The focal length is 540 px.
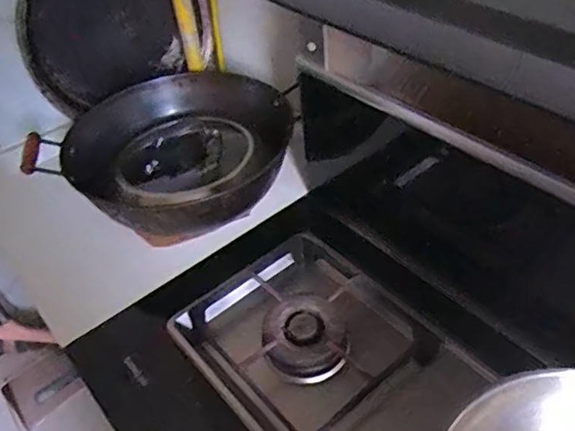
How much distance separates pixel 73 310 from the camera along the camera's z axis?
1.63m

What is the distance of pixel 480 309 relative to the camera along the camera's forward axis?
0.92m

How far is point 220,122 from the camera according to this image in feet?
3.44

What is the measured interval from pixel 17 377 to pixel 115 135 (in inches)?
37.76

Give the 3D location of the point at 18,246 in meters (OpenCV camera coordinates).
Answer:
(-0.750, 0.088, 1.526)

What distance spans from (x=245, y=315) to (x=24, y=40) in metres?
0.60

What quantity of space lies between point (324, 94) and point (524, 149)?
34.2 centimetres

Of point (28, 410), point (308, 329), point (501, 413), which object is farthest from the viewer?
point (28, 410)

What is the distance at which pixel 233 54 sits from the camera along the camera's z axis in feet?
3.98

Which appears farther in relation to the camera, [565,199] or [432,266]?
[432,266]

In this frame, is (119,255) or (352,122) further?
(119,255)

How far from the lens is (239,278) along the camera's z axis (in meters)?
0.86

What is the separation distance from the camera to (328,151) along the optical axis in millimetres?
981

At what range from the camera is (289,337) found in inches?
30.29

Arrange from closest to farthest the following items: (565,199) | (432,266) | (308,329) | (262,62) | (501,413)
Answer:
(501,413), (308,329), (565,199), (432,266), (262,62)

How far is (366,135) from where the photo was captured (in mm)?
1004

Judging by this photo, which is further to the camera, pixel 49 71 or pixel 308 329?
pixel 49 71

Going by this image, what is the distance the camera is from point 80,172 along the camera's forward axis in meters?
1.00

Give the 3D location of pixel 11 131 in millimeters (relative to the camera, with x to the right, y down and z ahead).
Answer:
(-531, -162, 1051)

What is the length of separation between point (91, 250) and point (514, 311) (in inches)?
45.72

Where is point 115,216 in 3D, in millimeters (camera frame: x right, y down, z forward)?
(-270, 1, 856)

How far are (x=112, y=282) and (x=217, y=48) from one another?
2.668 ft

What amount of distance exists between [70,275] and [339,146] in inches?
39.21
